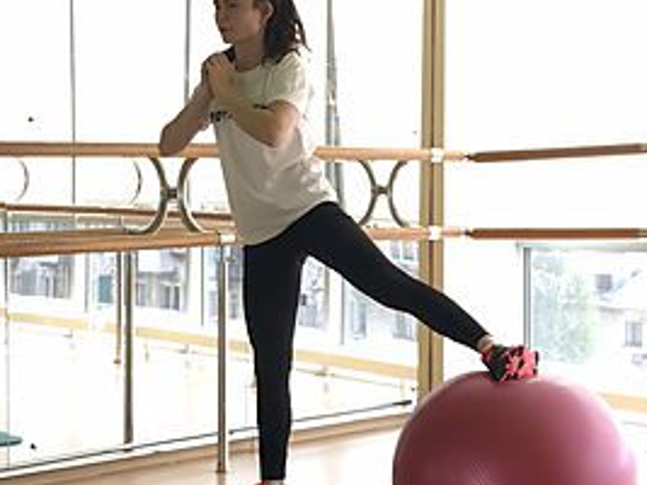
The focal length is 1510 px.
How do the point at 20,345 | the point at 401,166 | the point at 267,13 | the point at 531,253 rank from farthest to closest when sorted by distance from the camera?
the point at 531,253, the point at 401,166, the point at 20,345, the point at 267,13

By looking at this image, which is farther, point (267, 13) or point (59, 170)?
point (59, 170)

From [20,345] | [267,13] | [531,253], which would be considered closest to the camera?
[267,13]

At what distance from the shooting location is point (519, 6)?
602cm

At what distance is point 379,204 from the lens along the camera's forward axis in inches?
216

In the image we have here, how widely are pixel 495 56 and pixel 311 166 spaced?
248 cm

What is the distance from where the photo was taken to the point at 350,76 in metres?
5.41

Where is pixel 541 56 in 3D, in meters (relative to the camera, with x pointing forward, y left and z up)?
(6.00, -0.87, 0.74)

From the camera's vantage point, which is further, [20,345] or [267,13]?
[20,345]

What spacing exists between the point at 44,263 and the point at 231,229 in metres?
0.55

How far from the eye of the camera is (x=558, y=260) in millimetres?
6056

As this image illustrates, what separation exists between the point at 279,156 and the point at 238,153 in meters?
0.10

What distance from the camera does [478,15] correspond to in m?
5.74

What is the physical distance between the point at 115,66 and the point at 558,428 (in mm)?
2188

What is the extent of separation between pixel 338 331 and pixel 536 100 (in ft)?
4.51

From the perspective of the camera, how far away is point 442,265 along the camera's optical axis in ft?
18.5

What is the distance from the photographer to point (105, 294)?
4562mm

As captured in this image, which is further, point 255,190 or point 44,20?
point 44,20

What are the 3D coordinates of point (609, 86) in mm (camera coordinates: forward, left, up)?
(5744, -1088, 594)

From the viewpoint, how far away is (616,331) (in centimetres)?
587

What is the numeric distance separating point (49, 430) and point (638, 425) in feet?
7.08

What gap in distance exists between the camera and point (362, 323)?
17.5 feet

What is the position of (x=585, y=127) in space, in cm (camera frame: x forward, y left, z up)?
(583, -101, 44)
